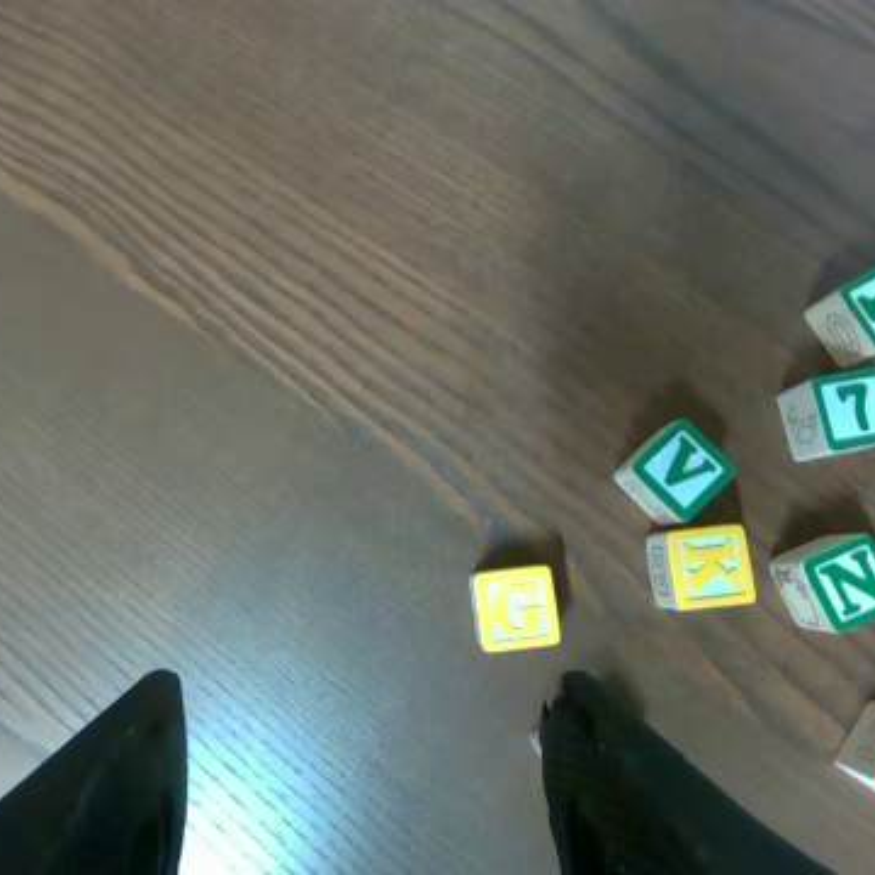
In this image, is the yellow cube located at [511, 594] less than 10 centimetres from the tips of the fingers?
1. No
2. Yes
1.
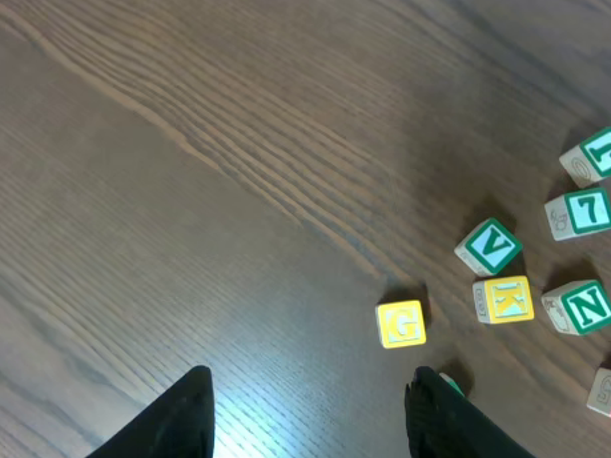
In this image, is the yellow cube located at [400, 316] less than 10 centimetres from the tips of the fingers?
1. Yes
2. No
2.
